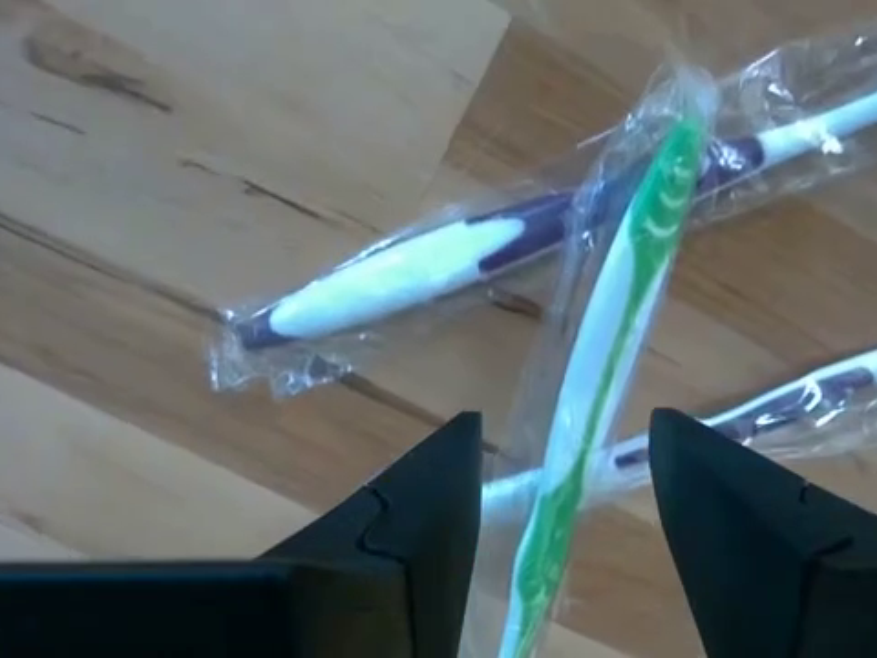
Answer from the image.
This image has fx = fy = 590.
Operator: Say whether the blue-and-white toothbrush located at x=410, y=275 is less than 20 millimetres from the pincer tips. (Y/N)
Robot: N
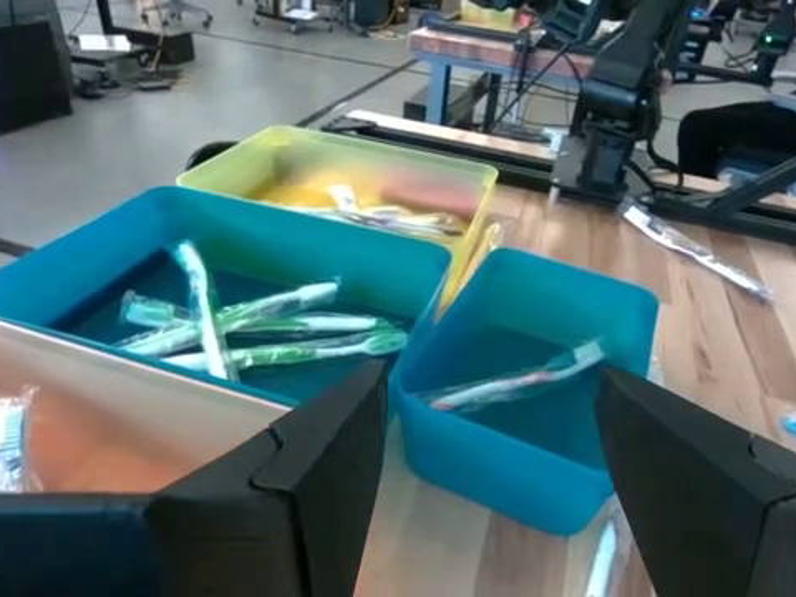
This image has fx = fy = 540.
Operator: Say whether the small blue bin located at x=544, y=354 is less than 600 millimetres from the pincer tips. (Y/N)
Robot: Y
